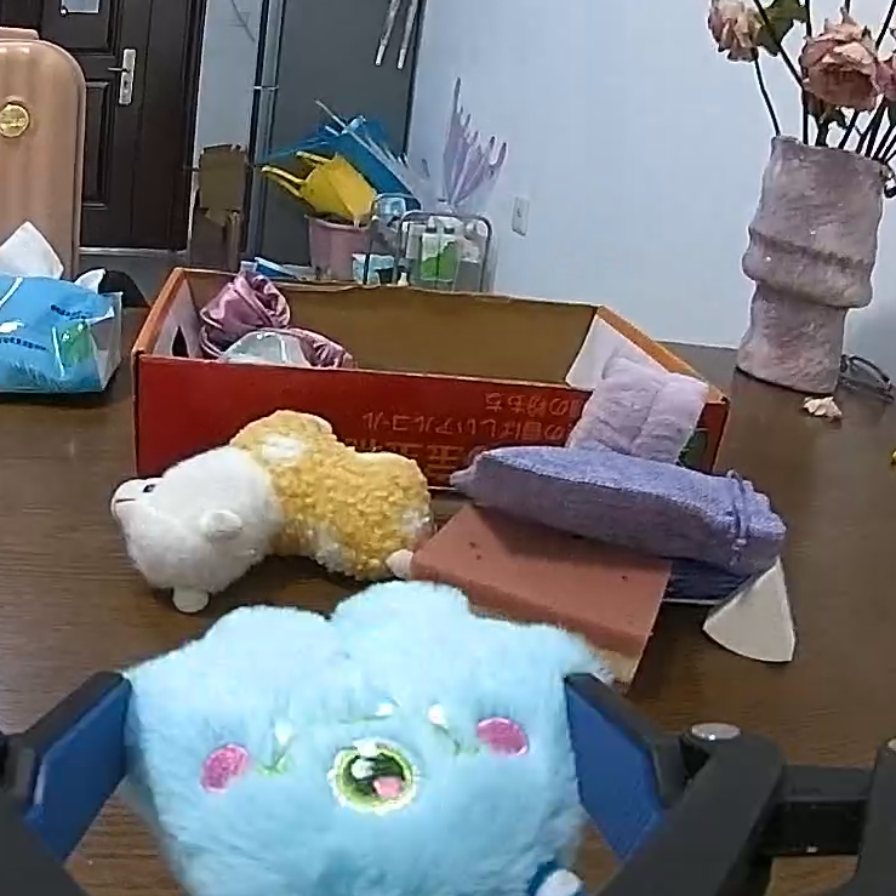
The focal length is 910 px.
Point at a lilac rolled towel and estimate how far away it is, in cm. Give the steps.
Location: (638, 412)
Edge pixels: (591, 395), (692, 435)
Span in the image = √((692 - 591)² + (435 - 395)²) = 109 px
True span ≈ 5.3 cm
Depth = focal length · true span / span in the image = 910 · 5.3 / 109 = 44.2 cm
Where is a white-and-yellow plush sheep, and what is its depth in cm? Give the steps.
Location: (274, 508)
Edge pixels: (122, 530), (425, 479)
Span in the image = √((425 - 122)² + (530 - 479)²) = 307 px
True span ≈ 13.1 cm
Depth = focal length · true span / span in the image = 910 · 13.1 / 307 = 38.8 cm
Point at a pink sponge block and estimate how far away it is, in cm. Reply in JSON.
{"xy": [546, 587], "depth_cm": 35.3}
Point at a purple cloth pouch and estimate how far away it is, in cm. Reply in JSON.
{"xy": [618, 495], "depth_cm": 35.8}
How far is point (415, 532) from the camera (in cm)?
38.4
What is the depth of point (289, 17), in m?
2.934
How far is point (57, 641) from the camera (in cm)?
33.8
